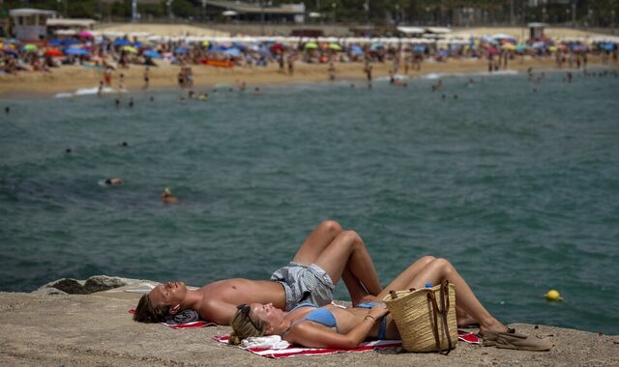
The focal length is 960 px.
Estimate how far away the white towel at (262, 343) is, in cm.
580.9
